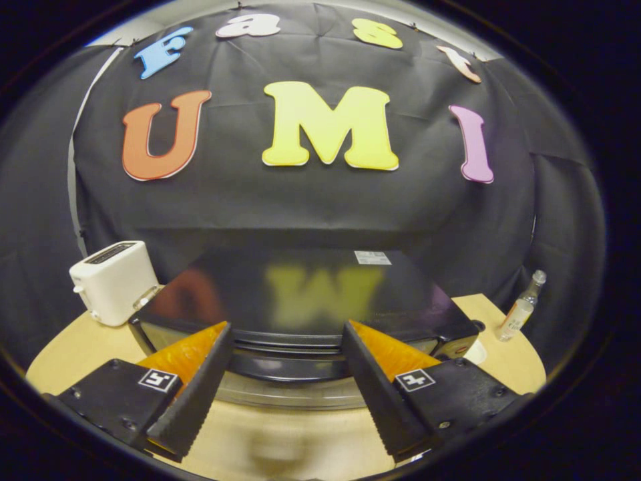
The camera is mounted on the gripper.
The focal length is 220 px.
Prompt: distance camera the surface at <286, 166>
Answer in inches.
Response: 19.9in

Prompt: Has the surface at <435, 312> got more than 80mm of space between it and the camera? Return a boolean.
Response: true

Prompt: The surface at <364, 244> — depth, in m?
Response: 0.564m

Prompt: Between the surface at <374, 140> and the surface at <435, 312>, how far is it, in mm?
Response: 506mm

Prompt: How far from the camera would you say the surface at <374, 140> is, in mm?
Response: 507mm

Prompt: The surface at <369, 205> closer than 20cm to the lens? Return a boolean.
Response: false

